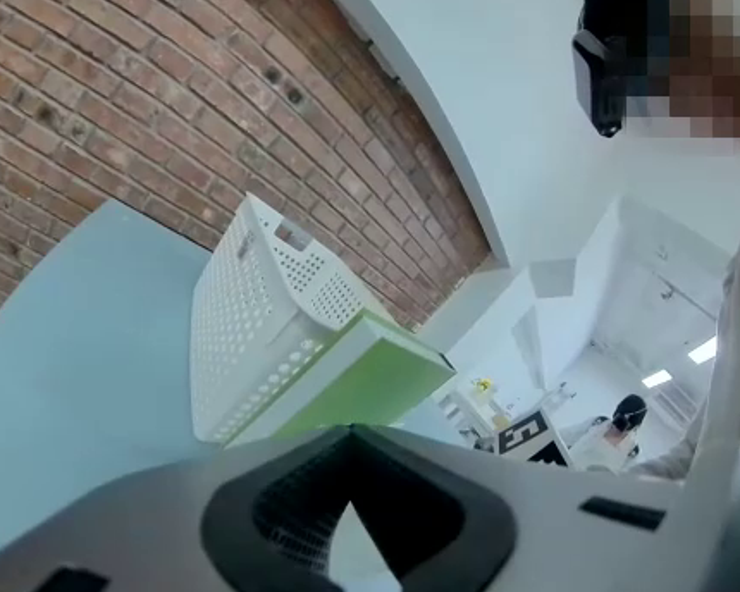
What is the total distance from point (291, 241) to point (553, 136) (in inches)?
41.33

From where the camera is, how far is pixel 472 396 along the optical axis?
1724 millimetres

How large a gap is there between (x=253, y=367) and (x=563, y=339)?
3.622m

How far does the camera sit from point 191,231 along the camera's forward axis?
0.558 metres

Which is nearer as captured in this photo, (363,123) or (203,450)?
(203,450)

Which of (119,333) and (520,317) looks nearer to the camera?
(119,333)

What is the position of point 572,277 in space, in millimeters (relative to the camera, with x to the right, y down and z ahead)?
(977, -90, 1096)

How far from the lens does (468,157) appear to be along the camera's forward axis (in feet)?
2.251

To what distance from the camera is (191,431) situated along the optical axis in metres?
0.227

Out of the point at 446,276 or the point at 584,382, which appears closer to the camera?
the point at 446,276

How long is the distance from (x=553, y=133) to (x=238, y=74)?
106.2 cm

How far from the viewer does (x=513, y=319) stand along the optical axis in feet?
4.425

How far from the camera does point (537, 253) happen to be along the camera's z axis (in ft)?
3.540

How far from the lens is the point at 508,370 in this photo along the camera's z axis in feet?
8.688

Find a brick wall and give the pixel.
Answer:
(57, 88)

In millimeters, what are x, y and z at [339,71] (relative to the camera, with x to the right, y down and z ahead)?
(-64, -552, 520)

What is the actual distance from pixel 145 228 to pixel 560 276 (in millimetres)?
1561

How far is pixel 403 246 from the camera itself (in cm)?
94.3
